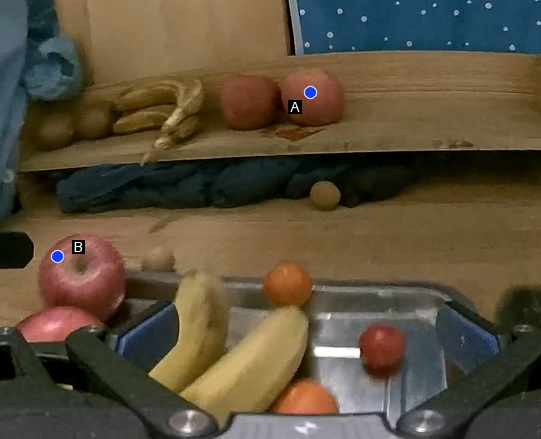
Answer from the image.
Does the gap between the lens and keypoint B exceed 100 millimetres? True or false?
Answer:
True
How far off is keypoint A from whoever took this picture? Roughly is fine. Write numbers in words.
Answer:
Three hundred eighty-five millimetres
